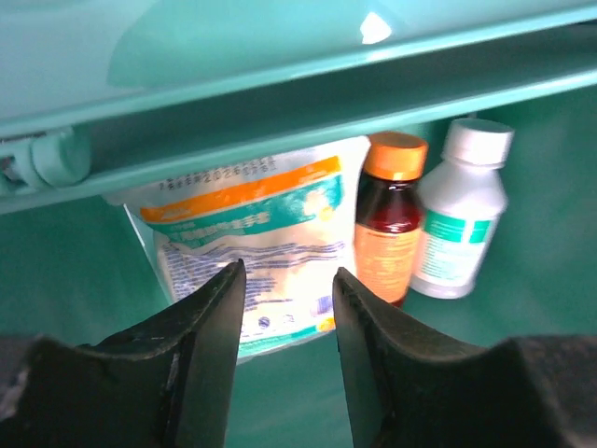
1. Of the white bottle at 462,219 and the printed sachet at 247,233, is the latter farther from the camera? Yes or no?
no
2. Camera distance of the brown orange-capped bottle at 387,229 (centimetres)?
18.3
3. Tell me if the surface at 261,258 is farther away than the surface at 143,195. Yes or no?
yes
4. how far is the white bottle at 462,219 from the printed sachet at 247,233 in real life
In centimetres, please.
11.6
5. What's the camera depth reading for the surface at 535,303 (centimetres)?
19.5
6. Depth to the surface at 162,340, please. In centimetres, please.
7.5
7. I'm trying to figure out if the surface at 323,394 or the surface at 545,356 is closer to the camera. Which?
surface at 545,356
